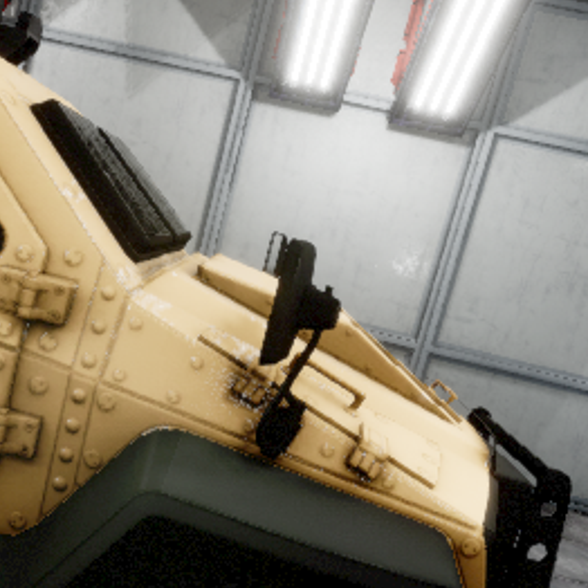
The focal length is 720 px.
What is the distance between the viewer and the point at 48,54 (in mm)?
6122

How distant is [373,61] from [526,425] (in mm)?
3358

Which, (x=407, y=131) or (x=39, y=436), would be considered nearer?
(x=39, y=436)

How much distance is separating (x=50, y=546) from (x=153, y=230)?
3.36 feet

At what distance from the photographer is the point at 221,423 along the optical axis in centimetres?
176

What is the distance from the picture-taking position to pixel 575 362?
260 inches

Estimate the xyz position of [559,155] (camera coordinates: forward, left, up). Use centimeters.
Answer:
(645, -207, 110)

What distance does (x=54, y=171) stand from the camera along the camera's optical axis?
6.14ft

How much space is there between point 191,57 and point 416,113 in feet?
6.29

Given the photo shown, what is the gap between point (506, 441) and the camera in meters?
2.78

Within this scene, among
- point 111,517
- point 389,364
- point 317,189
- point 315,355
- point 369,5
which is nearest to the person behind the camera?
point 111,517

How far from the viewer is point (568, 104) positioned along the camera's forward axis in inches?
253

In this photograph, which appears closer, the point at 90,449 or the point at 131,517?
the point at 131,517

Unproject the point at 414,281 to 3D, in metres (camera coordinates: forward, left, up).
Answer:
(6.48, -0.95, 0.08)

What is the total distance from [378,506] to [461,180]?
498 centimetres

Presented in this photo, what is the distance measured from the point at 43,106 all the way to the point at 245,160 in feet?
14.2

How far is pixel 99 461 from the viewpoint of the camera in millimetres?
1739

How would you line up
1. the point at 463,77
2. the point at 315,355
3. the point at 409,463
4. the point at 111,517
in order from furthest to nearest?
the point at 463,77 → the point at 315,355 → the point at 409,463 → the point at 111,517

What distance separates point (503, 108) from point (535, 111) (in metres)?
0.24

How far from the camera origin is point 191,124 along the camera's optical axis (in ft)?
20.5

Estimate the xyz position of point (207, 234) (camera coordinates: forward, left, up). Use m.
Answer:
(6.29, 0.80, 0.51)

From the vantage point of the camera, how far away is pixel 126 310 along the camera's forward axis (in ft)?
5.85

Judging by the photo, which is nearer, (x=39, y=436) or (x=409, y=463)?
(x=39, y=436)
